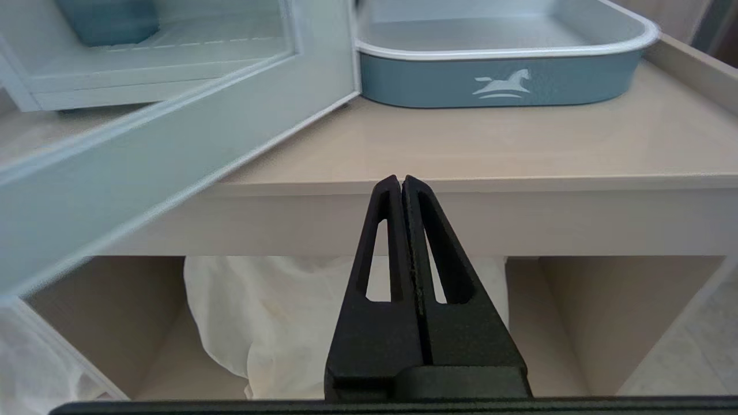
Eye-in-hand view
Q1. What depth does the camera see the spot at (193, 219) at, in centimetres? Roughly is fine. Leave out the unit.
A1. 35

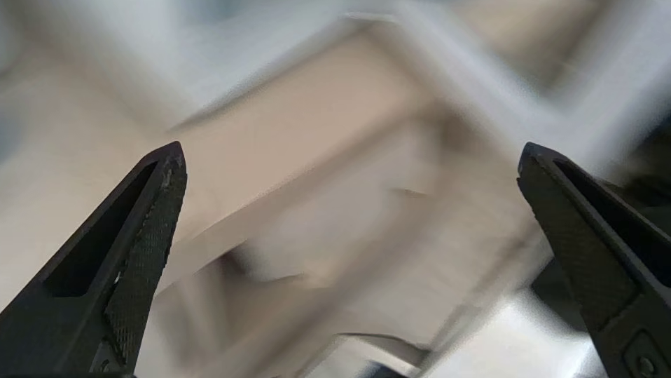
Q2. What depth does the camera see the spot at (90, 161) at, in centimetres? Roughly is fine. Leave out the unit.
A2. 48

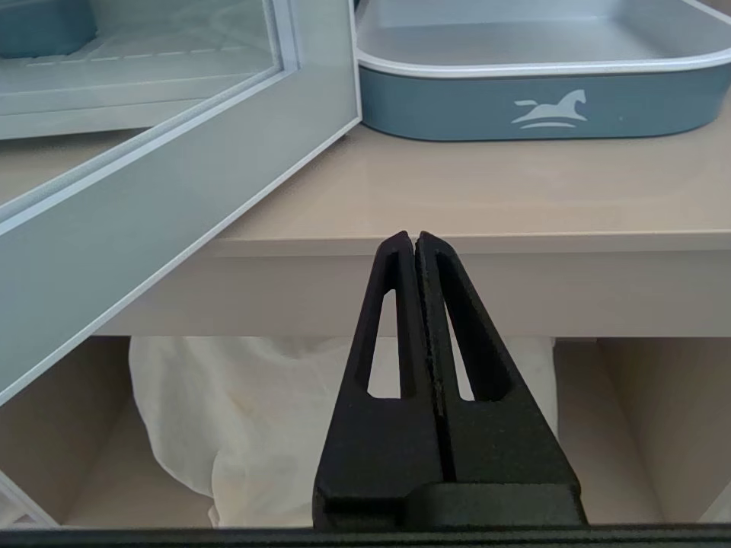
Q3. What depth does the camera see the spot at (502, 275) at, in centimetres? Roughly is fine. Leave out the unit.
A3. 32

